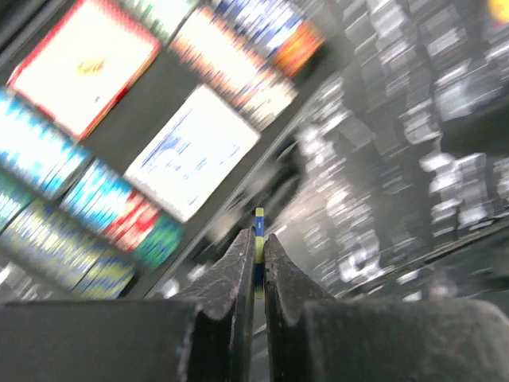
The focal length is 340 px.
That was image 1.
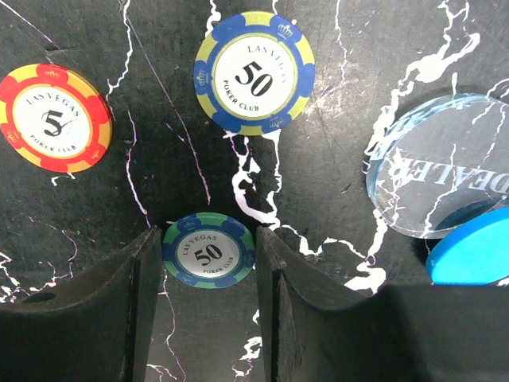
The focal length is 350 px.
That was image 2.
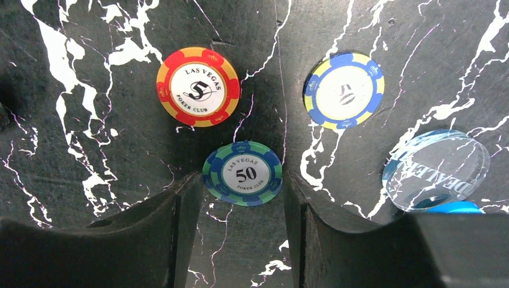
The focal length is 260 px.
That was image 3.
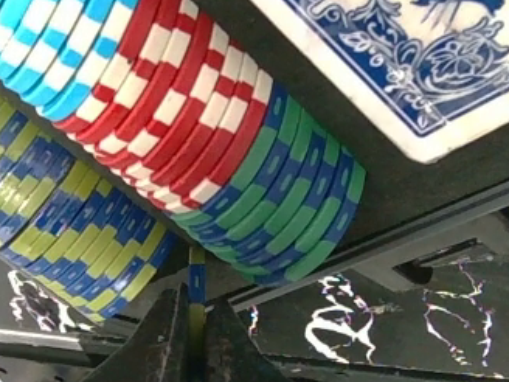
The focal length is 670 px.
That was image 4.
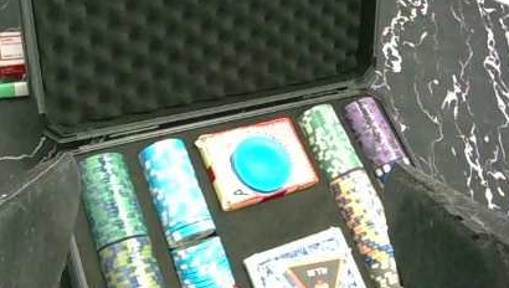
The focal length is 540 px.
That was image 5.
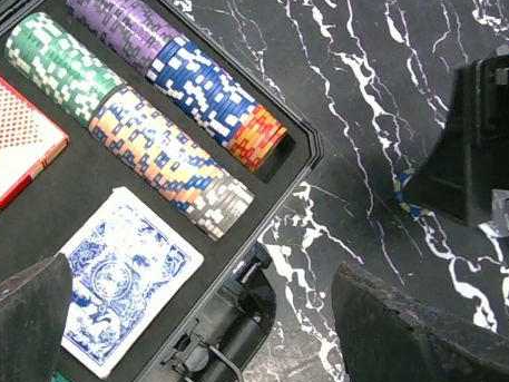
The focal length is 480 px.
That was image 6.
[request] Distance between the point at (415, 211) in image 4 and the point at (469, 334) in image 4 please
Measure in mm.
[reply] 122
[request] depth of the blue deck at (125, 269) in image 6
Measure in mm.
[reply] 268
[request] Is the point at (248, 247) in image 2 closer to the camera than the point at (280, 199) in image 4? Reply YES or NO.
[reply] NO
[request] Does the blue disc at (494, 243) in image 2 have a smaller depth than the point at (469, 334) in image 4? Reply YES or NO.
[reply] YES
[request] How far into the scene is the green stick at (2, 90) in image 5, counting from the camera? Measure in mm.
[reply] 459
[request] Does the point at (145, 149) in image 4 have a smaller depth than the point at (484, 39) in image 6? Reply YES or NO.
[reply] YES
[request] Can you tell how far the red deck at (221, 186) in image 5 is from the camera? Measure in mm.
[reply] 436
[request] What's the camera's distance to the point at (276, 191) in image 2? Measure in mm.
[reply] 140
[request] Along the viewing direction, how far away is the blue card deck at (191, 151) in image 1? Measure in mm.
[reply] 298
